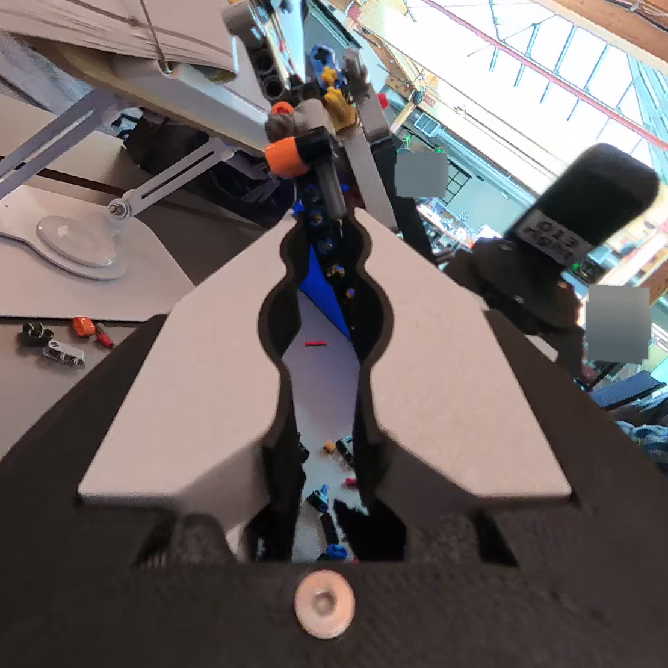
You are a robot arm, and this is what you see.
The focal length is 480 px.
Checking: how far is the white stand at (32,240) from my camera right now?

Estimated at 34.6 cm.

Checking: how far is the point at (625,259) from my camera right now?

Estimated at 496.8 cm.

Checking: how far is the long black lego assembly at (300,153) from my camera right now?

Estimated at 11.7 cm.

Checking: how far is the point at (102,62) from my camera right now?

Estimated at 22.2 cm.

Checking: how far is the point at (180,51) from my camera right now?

Estimated at 23.6 cm.

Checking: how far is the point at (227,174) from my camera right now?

Estimated at 70.7 cm.

